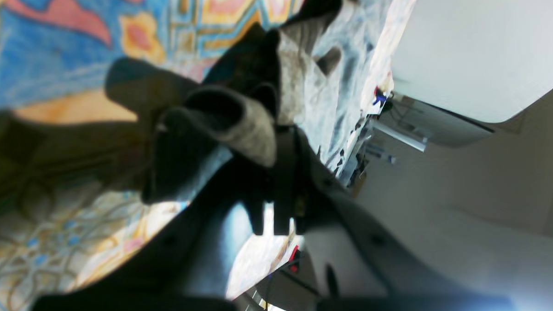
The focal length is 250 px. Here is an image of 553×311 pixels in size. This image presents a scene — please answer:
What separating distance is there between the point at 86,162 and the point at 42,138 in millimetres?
14

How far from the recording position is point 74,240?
8.1 centimetres

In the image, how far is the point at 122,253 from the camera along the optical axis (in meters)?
0.099

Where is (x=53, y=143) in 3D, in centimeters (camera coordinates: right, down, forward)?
(-5.9, -0.3, 6.6)

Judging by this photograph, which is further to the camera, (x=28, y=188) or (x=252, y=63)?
(x=252, y=63)

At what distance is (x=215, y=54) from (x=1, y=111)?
6.9 cm

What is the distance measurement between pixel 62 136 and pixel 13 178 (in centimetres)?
1.5

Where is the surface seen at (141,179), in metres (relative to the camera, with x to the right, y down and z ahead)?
(-0.050, 0.009, 0.094)

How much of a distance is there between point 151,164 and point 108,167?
14 mm

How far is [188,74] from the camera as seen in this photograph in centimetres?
9.6

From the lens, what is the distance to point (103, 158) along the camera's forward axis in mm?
79

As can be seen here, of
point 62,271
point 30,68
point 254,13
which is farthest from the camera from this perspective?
point 254,13

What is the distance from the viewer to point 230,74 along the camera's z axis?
0.385 feet

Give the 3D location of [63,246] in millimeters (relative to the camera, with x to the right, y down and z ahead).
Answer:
(-67, 28, 78)

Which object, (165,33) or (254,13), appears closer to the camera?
(165,33)

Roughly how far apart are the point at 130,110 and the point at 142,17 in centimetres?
2.8

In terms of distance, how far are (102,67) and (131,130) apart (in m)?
0.022

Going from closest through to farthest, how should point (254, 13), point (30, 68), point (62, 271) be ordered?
point (30, 68), point (62, 271), point (254, 13)

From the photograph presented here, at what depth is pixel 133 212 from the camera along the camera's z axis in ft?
0.316

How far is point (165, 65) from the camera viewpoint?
8.6 centimetres

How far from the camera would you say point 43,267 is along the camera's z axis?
0.075 meters

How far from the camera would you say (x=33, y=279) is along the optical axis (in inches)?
2.89

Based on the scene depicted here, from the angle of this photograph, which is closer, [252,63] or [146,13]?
[146,13]
